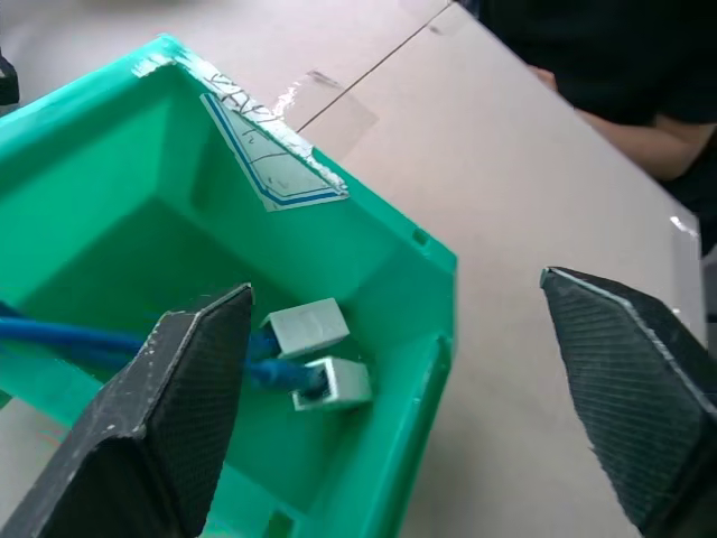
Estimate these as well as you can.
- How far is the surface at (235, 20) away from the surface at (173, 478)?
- 34.7 centimeters.
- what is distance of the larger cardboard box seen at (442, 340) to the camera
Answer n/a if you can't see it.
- n/a
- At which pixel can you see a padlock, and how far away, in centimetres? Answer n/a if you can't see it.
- n/a
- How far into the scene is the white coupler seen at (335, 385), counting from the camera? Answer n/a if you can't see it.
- 19.2 centimeters.
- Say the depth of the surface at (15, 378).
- 11.4 centimeters.
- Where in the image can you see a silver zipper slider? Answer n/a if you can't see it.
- n/a
